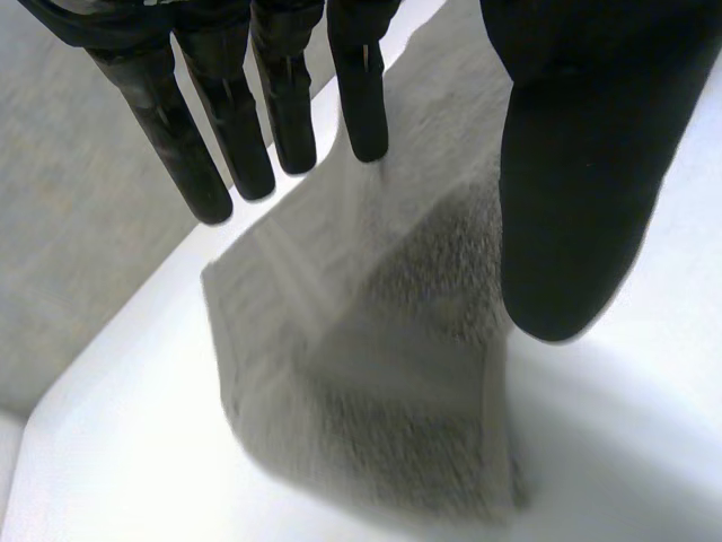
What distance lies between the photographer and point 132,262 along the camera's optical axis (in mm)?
614

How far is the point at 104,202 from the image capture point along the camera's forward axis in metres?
0.58

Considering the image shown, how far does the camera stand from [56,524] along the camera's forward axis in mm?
351

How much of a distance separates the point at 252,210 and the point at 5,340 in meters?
0.36

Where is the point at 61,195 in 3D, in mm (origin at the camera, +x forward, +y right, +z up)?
(555, -380, 100)

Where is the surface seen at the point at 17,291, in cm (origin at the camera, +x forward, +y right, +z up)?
(55.4, -43.6, -2.2)

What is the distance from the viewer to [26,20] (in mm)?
501

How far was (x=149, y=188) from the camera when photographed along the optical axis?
605mm

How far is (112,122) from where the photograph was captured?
56.5 cm

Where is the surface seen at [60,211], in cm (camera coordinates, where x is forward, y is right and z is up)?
(55.8, -38.4, 8.0)

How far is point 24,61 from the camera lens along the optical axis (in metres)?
0.51

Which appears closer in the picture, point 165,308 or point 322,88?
point 165,308

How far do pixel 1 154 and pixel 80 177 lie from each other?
0.263 ft

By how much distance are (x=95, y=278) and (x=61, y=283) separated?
3.9 cm

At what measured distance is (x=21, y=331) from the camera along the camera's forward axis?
566 millimetres

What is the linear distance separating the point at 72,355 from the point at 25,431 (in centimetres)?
10.4

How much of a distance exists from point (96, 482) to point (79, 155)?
1.325 ft

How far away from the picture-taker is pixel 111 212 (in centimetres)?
58.8

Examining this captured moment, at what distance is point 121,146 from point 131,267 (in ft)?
0.53
